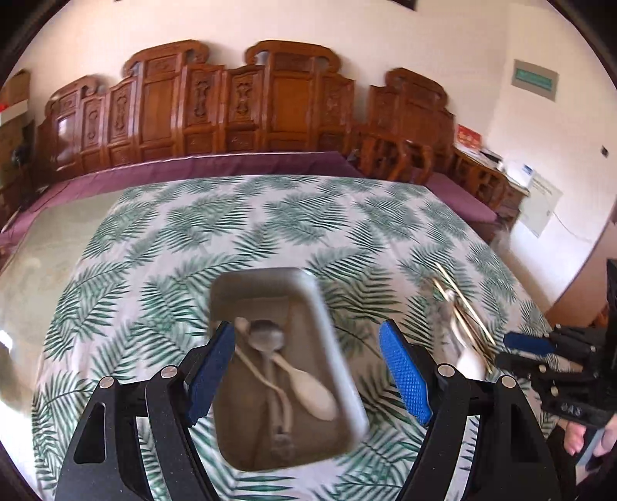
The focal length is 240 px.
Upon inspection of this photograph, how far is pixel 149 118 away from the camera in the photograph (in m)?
0.867

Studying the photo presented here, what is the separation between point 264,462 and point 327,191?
1.848ft

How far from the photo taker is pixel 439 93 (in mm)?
1111

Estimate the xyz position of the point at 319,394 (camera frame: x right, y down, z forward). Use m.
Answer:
(0.011, 0.130, 0.209)

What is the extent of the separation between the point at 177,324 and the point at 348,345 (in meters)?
0.213

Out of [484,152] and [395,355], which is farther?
[484,152]

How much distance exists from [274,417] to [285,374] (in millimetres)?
51

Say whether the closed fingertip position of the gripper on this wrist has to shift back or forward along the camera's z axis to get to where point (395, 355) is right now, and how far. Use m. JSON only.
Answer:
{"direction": "back", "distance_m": 0.032}

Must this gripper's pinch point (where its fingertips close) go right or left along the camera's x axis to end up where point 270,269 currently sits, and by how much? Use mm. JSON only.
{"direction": "left", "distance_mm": 44}

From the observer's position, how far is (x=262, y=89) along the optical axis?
3.170 ft

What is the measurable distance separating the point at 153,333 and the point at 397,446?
30.9 centimetres

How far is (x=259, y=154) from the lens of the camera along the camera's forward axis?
1047mm

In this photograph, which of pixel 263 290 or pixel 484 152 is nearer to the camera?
pixel 263 290

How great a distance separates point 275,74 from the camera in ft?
3.065

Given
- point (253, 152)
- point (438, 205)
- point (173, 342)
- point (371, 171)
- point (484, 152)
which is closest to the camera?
point (173, 342)

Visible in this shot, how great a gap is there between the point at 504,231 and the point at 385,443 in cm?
190.5

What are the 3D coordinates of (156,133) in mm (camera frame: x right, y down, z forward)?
(-799, -681, 922)

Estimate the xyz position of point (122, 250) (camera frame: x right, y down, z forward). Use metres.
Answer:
(-0.335, -0.021, 0.331)

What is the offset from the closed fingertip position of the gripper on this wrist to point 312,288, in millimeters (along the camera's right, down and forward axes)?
(5, -5, 146)

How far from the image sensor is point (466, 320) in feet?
1.041

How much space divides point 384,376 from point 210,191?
513 mm

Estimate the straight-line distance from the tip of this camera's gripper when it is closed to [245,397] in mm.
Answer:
145

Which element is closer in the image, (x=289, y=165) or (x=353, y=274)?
(x=353, y=274)

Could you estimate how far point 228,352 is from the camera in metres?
0.108

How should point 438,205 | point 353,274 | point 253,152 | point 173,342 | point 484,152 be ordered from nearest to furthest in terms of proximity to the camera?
point 173,342, point 353,274, point 438,205, point 253,152, point 484,152

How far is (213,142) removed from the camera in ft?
3.426

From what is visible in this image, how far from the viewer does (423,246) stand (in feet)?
1.503
